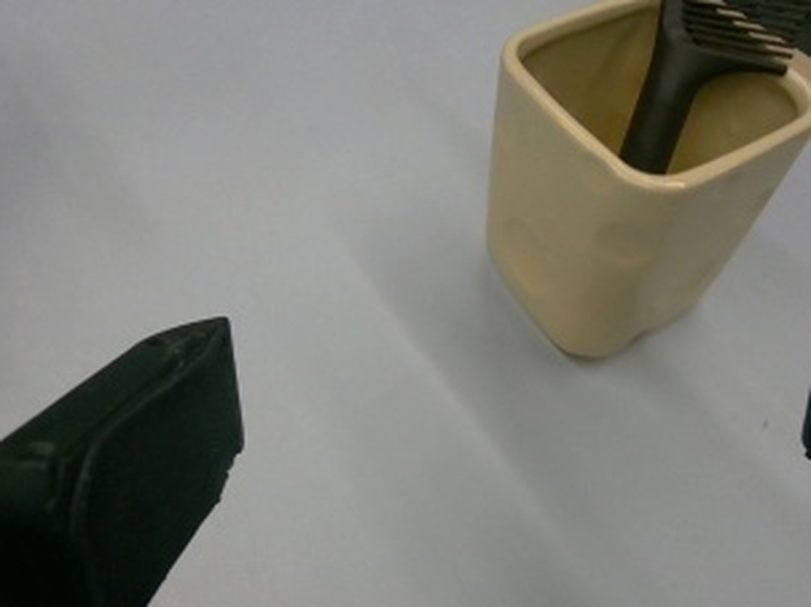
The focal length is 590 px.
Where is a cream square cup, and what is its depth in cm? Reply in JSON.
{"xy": [616, 237], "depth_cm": 17.4}
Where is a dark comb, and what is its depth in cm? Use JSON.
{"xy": [726, 20], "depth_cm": 19.5}
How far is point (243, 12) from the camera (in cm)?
37.7
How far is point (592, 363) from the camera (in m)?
0.248
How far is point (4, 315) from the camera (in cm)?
25.4
